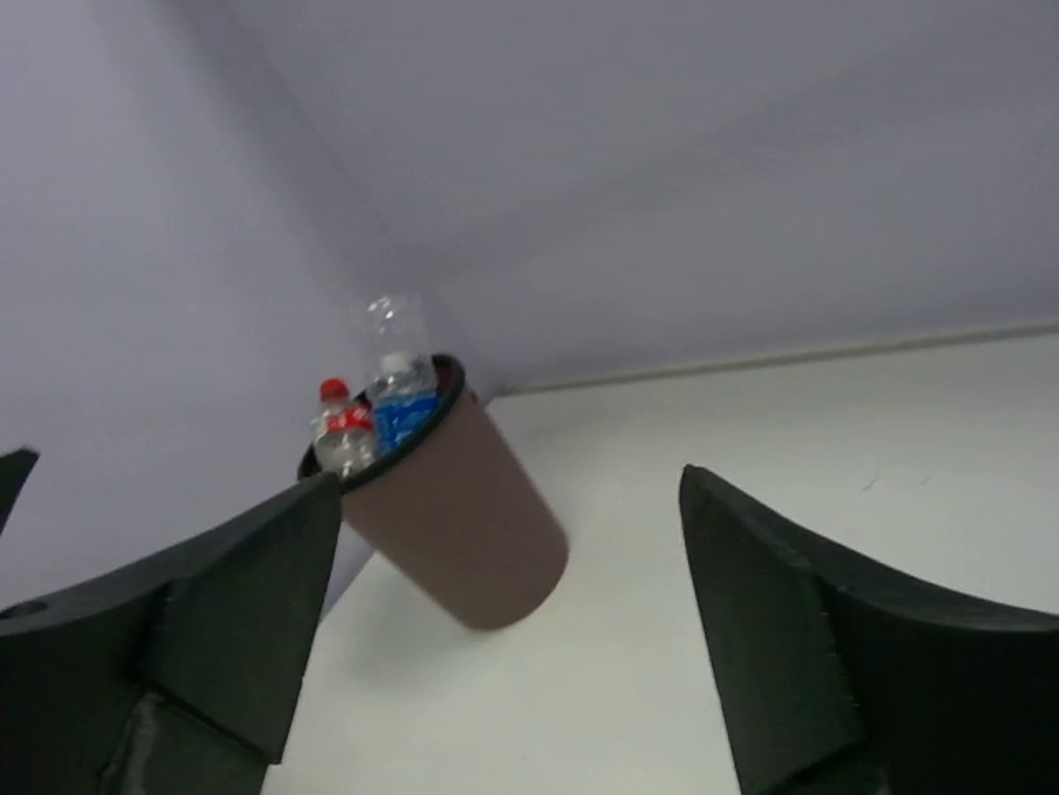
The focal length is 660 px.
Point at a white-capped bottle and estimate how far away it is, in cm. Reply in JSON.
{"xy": [402, 393], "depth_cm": 63.9}
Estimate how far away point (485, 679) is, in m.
0.64
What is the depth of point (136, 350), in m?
0.76
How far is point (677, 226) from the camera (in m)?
0.77
